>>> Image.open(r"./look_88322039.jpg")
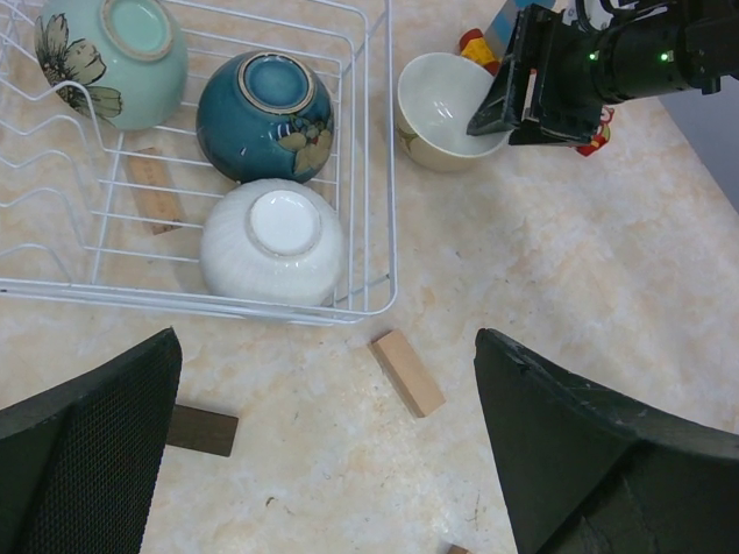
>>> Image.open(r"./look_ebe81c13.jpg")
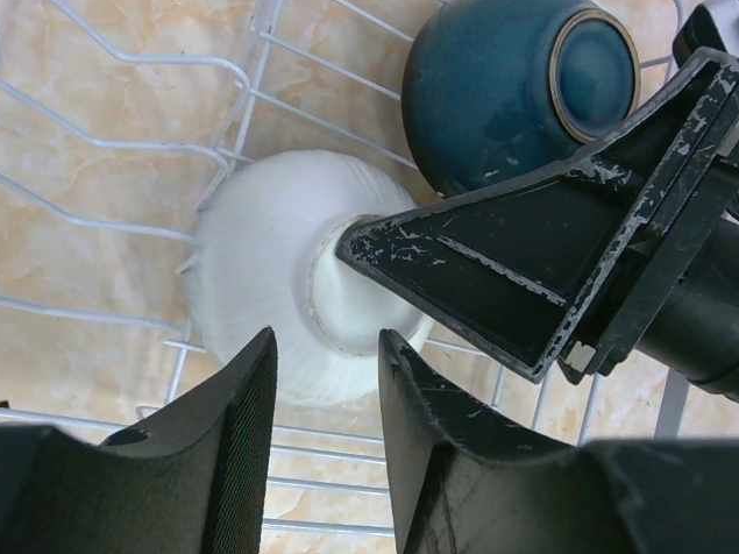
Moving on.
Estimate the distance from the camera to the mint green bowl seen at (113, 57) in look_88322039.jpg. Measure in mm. 350mm.
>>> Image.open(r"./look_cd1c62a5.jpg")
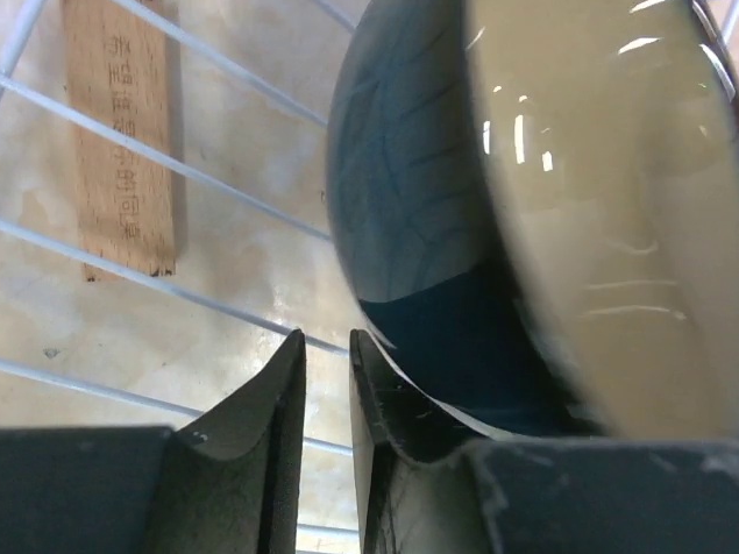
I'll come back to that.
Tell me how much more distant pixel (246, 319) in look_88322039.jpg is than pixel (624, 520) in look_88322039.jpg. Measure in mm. 342mm.
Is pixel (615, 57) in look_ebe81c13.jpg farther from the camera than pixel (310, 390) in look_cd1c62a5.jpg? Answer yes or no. Yes.
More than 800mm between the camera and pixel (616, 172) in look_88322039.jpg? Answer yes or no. No.
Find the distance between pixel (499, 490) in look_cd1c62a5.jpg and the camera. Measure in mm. 33mm.
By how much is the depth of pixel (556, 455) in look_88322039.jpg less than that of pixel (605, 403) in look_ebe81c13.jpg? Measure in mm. 301mm.
